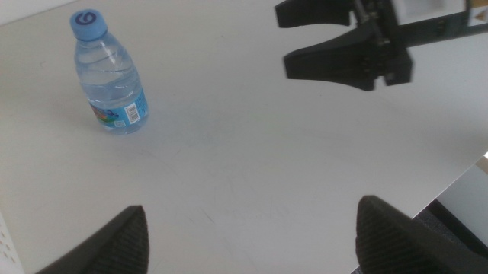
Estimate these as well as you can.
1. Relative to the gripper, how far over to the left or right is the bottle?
Left 146mm
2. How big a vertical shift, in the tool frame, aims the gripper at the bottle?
Up 5mm
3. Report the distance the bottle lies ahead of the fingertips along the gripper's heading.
Approximately 261mm
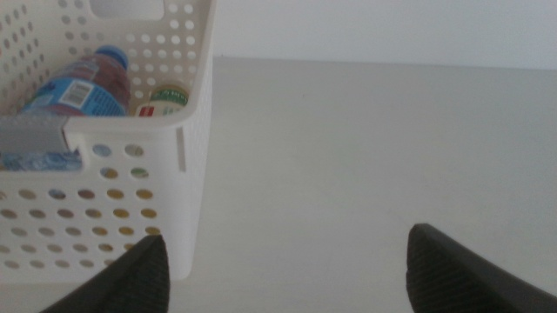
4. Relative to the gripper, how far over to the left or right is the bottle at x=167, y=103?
Left 101mm
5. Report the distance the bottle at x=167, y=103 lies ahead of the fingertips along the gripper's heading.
Approximately 242mm
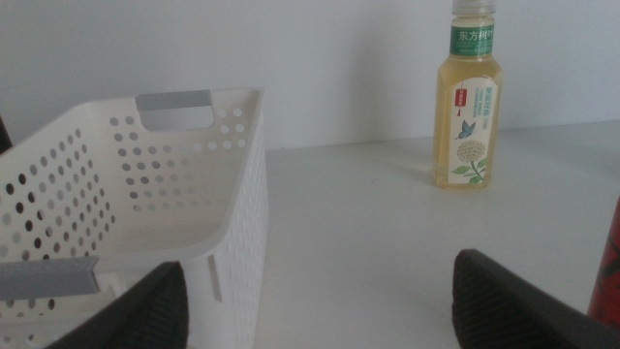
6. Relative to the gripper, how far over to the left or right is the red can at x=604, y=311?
Right 158mm
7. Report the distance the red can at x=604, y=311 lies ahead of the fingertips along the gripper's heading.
Approximately 96mm
